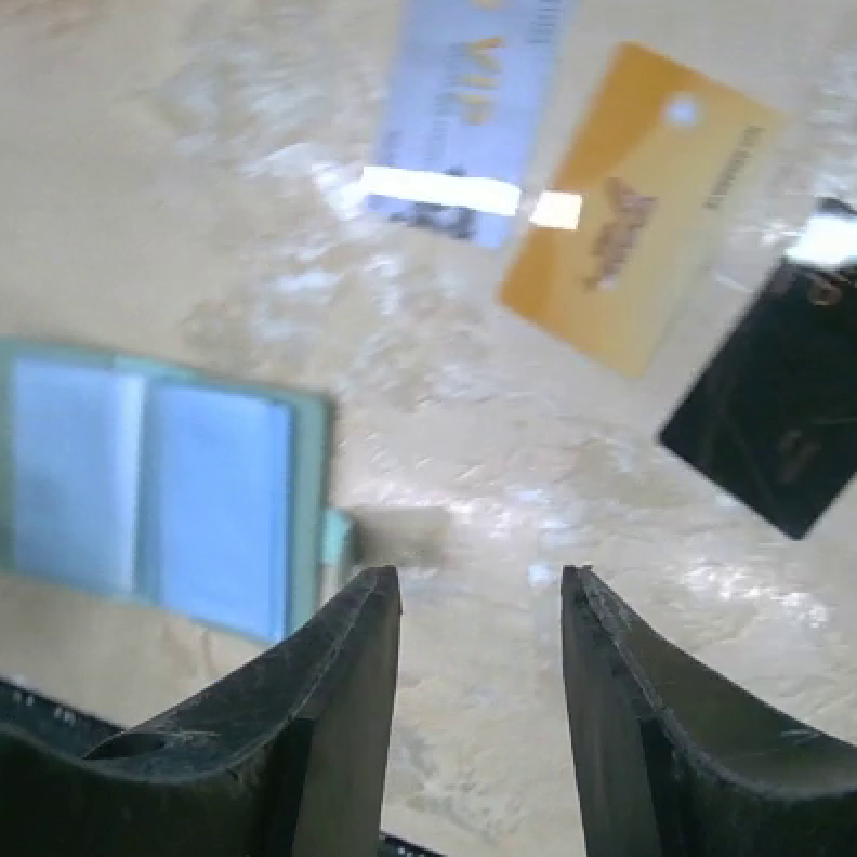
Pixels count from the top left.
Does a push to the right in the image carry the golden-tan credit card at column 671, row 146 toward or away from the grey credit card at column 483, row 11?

away from

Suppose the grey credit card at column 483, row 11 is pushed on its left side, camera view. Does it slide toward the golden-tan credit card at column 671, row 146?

yes

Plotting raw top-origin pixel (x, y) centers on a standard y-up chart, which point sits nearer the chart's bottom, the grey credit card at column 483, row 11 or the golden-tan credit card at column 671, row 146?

the grey credit card

